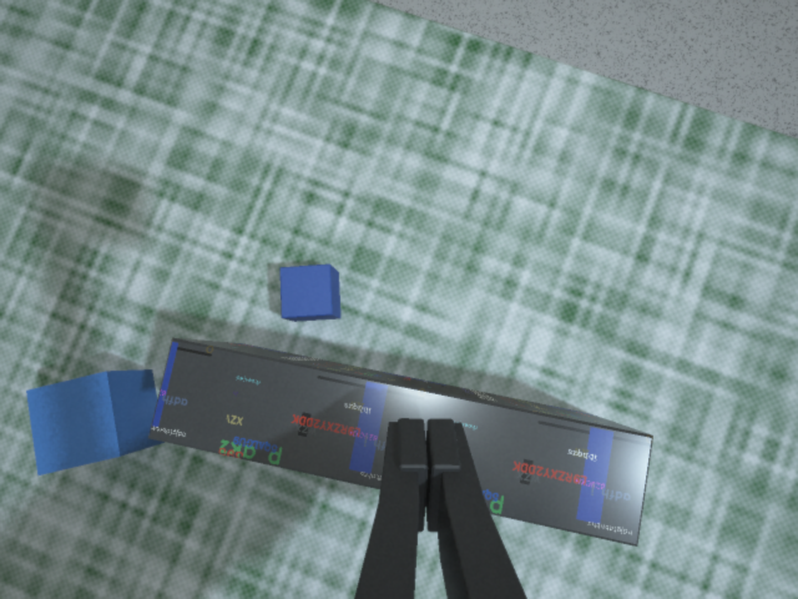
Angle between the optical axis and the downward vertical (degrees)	8
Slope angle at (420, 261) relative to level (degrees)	0
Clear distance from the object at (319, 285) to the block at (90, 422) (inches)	2.6
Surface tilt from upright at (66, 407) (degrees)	90
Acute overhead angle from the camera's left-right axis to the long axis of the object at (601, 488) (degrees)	11
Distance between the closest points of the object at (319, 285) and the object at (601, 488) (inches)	0.5
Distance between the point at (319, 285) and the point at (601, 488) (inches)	4.8
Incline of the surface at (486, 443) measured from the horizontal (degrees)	0
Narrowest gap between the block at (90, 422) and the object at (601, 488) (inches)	1.1
